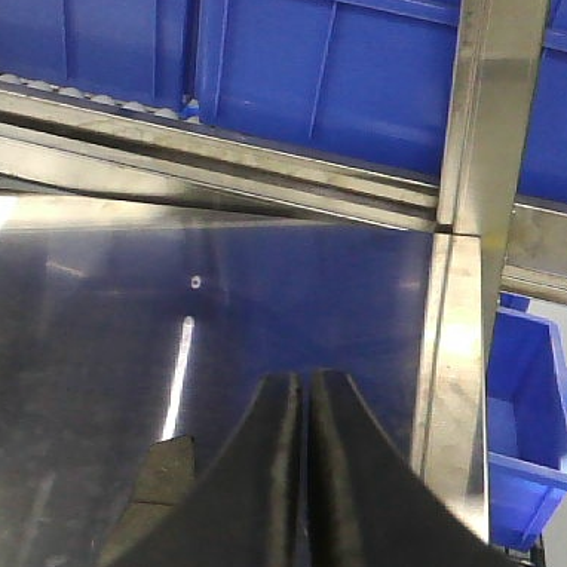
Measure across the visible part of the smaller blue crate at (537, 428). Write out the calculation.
True size: about 37.1 cm
Endpoints: (534, 317), (540, 534)
Size in pixels = sqrt((540 - 534)^2 + (534 - 317)^2) = 217 px
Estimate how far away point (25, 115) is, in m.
0.739
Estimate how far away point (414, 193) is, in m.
0.696
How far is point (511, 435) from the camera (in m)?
1.294
